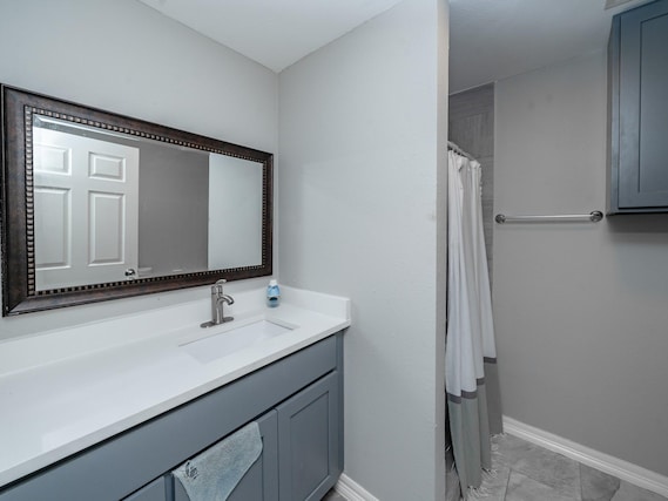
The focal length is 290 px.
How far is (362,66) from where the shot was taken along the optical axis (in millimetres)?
1372

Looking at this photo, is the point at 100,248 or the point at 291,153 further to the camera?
the point at 291,153

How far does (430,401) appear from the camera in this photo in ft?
3.97

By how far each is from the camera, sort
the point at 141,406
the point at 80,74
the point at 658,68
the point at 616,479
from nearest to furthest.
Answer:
1. the point at 141,406
2. the point at 80,74
3. the point at 658,68
4. the point at 616,479

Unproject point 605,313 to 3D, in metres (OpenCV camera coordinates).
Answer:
(1.50, 0.35, 1.62)

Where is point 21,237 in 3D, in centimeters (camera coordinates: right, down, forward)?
(-105, -4, 95)

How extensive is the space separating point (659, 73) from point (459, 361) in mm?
1547

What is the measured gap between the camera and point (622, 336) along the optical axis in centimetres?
158

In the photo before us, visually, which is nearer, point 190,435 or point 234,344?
point 190,435

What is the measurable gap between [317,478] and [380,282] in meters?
0.94

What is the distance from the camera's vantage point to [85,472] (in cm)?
66

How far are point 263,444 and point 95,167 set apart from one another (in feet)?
4.05

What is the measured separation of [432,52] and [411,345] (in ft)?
3.97

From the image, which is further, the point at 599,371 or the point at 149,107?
the point at 599,371

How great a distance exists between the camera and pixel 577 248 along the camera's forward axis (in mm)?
1701

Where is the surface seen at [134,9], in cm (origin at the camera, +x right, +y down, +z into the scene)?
(-85, -102, 121)

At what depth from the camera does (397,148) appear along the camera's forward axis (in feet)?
4.15

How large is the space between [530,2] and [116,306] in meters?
2.20

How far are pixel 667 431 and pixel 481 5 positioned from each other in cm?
225

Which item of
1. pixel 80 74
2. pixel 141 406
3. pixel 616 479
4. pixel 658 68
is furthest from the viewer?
pixel 616 479

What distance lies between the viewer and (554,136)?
175 cm

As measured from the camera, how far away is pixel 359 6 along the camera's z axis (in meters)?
1.26

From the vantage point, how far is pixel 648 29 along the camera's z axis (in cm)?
130
